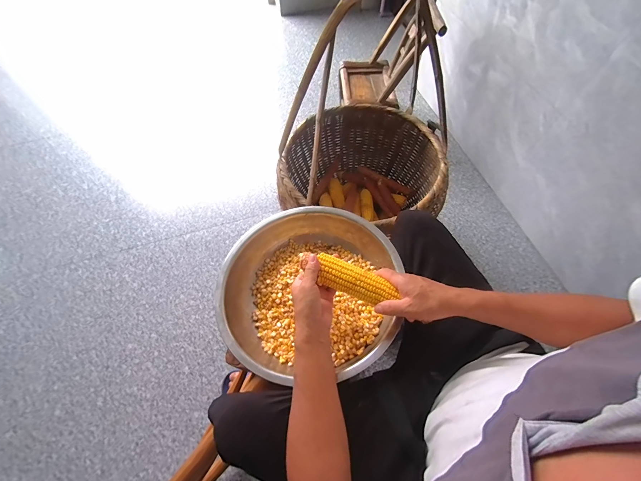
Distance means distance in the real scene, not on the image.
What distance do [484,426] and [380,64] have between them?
52.25 inches

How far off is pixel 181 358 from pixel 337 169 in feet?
2.84

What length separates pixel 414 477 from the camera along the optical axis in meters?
0.40

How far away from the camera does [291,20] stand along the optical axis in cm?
169.6

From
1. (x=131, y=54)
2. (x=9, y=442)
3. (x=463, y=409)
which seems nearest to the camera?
(x=463, y=409)

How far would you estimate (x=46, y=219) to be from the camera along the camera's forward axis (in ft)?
3.77

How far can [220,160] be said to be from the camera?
1352 mm

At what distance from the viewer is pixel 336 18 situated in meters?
0.49

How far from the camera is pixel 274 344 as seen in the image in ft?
1.87

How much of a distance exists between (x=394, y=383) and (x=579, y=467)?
0.29m

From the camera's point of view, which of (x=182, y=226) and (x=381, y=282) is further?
(x=182, y=226)

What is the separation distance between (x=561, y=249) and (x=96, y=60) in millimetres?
2546

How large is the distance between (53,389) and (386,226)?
1.12 m

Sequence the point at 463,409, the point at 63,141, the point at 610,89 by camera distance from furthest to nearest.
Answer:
1. the point at 63,141
2. the point at 610,89
3. the point at 463,409

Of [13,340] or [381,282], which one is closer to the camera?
[381,282]

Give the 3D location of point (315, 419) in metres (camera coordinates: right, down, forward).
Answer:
(-0.006, 0.237, 0.373)

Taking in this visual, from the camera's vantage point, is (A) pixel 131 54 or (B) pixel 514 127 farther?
(A) pixel 131 54

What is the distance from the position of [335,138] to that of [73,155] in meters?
1.24

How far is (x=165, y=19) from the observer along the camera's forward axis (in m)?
1.83

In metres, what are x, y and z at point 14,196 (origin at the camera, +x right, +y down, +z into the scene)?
(-1.298, -0.185, 1.194)

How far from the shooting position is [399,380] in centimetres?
46.5

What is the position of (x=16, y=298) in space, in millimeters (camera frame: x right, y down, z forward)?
(-1086, 207, 1008)

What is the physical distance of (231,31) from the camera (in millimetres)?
1741
